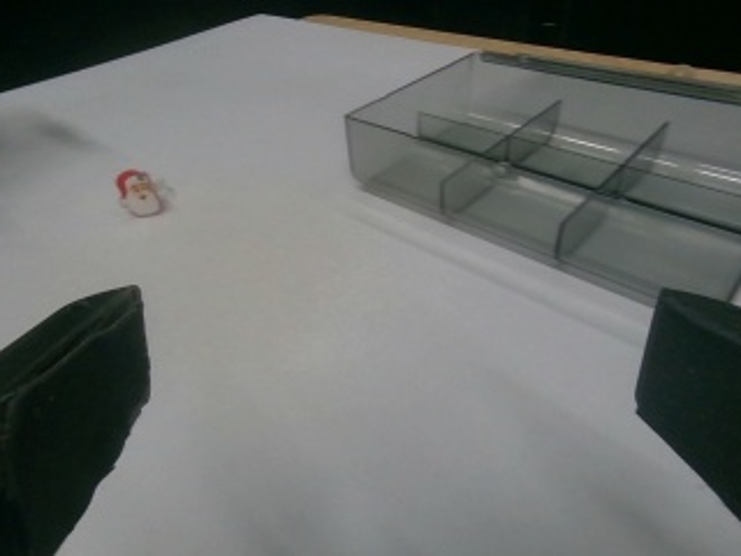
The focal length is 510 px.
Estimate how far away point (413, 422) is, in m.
0.17
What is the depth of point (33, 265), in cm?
26.1
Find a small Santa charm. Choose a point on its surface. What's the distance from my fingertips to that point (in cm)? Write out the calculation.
Where the fingertips would meet: pixel (379, 307), depth ≈ 11.2 cm
Small Santa charm: pixel (140, 198), depth ≈ 28.1 cm
Ahead = object depth − fingertip depth = 28.1 − 11.2 = 16.9 cm
Right of the fingertips ≈ -12.0 cm
Down from the fingertips ≈ -5.1 cm
Straight-line distance = √(ahead² + right² + down²) = √(16.9² + (-12.0)² + (-5.1)²) = 21.3 cm
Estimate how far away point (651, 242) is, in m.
0.18
